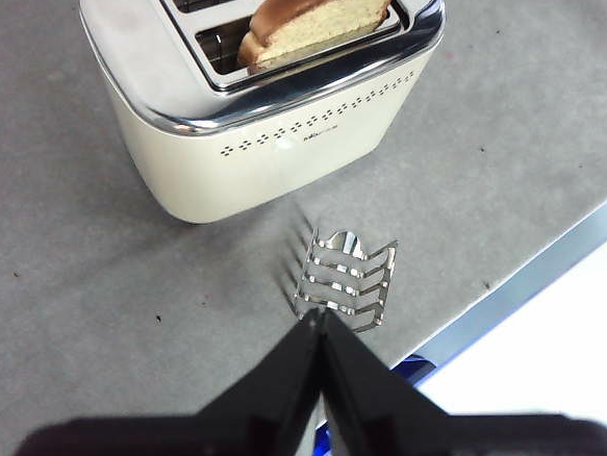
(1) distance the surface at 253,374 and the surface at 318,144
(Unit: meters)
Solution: ~0.313m
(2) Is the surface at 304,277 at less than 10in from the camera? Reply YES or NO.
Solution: NO
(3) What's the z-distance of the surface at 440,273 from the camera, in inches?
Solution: ~18.8in
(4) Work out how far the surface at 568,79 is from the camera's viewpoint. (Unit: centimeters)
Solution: ~60.5cm
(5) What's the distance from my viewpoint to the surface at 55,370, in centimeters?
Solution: ~39.1cm
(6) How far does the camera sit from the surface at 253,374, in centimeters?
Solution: ~9.2cm
